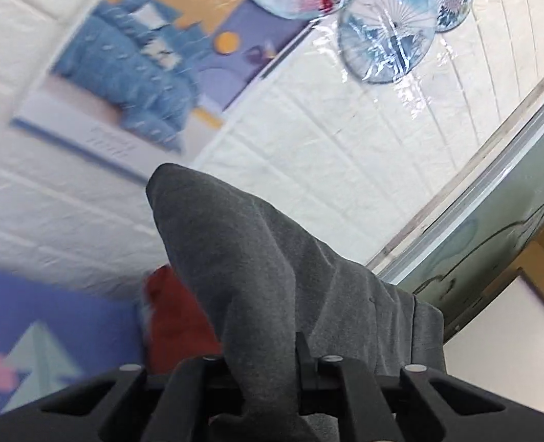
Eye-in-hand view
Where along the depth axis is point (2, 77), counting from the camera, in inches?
Estimated at 9.8 inches.

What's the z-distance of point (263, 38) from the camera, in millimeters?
I'd estimate 349 millimeters.

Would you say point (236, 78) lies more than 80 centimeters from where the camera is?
no

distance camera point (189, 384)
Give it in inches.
About 3.3 inches.

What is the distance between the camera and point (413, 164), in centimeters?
61.4 centimeters or so.

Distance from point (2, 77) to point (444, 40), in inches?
That's roughly 20.7 inches.

